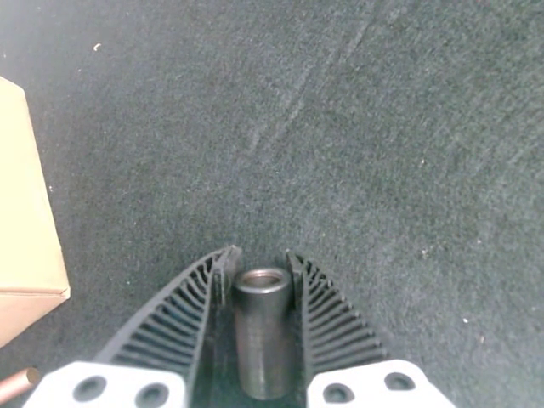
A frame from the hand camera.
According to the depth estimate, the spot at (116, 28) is 23 cm from the camera.
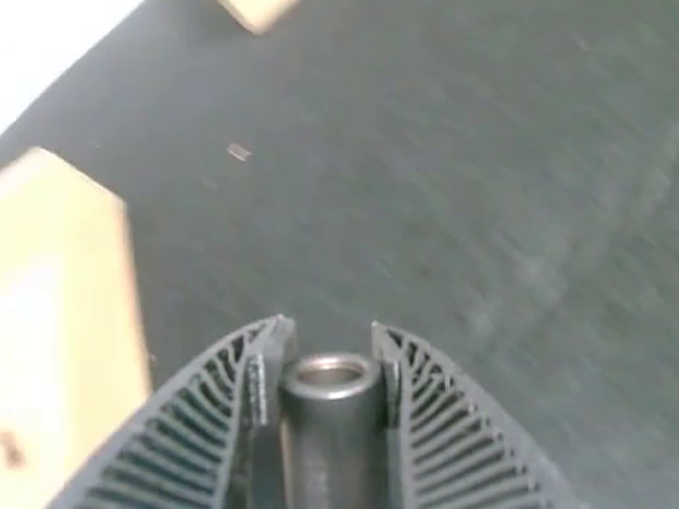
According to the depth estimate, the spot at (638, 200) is 19 cm from the camera.
